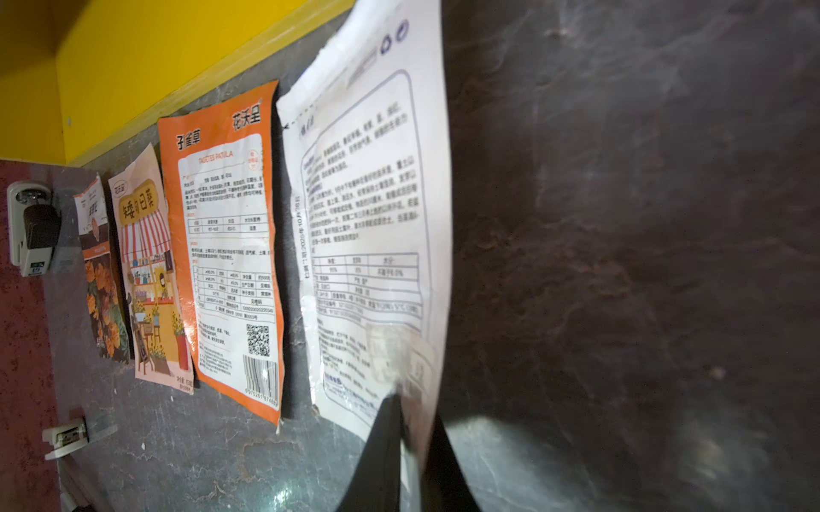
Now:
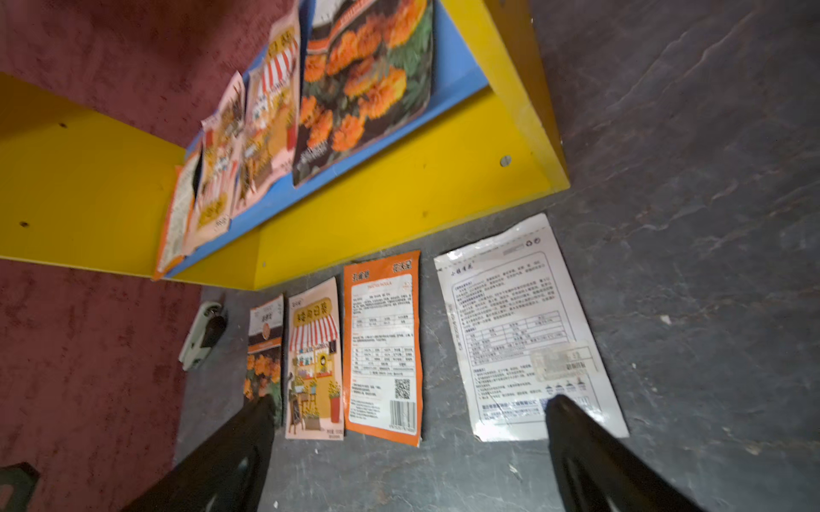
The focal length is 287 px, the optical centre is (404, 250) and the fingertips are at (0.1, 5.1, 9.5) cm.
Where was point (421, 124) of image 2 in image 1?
out of view
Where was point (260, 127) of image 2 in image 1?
out of view
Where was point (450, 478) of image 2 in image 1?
[326, 477]
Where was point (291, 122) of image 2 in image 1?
out of view
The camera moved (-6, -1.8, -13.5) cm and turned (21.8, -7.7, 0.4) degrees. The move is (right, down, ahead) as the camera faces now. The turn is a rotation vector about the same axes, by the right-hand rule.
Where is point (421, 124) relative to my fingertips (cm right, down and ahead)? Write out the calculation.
Match in image 1: out of view, so can't triangulate
Depth ≈ 14.0 cm
Right of the camera ≈ 0.8 cm
Down from the camera ≈ -5.7 cm
From the fingertips = (right, down, depth) - fingertips = (0.8, -5.7, 14.0) - (0.1, 5.1, 9.5) = (0.7, -10.8, 4.5) cm
If I closed now, would that point be between the fingertips? no
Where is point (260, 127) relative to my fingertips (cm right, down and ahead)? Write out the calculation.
Match in image 1: out of view, so can't triangulate
Depth ≈ 26.3 cm
Right of the camera ≈ -13.2 cm
Down from the camera ≈ -10.5 cm
From the fingertips = (right, down, depth) - fingertips = (-13.2, -10.5, 26.3) - (0.1, 5.1, 9.5) = (-13.3, -15.6, 16.8) cm
If I closed now, would that point be between the fingertips? no
